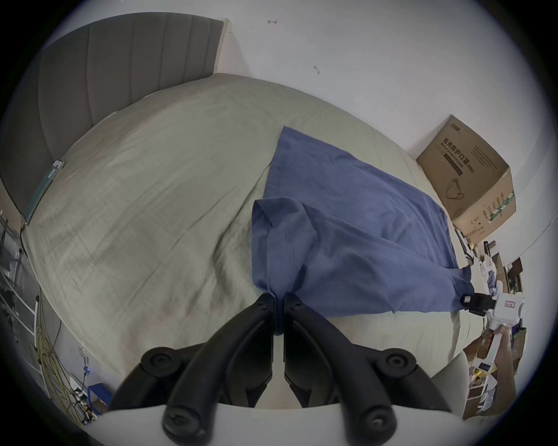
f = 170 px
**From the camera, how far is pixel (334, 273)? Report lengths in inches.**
6.9 inches

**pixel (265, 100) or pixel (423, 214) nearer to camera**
pixel (423, 214)

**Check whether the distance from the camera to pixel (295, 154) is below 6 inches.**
no

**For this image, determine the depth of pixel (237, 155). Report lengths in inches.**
9.9 inches

